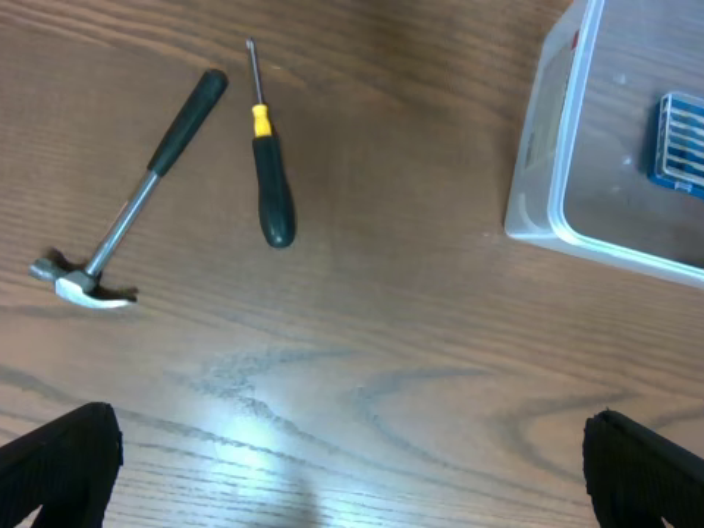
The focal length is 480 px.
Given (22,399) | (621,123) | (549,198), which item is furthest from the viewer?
(621,123)

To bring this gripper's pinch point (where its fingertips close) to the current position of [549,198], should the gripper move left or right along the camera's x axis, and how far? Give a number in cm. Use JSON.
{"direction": "right", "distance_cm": 10.8}

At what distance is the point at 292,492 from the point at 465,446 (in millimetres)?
128

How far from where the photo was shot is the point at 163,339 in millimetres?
328

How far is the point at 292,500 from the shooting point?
33.2 cm

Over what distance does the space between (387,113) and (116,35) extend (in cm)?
19.8

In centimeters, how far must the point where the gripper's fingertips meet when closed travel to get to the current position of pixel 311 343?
24.4

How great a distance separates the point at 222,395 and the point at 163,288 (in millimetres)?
85

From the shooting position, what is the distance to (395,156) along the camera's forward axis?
0.347 m

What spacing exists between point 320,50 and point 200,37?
86mm

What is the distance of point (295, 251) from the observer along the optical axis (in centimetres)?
33.8

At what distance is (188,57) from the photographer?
336mm

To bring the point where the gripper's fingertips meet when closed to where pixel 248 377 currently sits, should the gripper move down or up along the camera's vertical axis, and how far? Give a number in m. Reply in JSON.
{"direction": "down", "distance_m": 0.045}

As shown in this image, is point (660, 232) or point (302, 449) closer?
point (302, 449)

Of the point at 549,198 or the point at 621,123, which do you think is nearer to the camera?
the point at 549,198

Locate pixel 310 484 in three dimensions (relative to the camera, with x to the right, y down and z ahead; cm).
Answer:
(-2.9, 15.5, 33.4)

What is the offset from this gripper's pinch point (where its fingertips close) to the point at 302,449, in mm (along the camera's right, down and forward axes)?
(-34, 97, 239)

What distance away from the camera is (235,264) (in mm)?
334

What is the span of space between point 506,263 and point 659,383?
15.1cm

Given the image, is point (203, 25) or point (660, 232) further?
point (660, 232)

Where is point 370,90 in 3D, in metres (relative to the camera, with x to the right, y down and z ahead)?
(0.013, -0.126, 0.347)

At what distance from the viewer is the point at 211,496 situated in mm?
328

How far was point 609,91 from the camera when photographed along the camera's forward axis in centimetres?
36.2

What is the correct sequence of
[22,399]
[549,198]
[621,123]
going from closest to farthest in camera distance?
[549,198]
[22,399]
[621,123]

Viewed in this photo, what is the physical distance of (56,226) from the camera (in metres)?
0.324

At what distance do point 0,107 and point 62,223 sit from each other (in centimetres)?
9.0

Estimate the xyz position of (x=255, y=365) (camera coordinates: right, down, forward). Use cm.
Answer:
(-6.7, 7.1, 33.3)
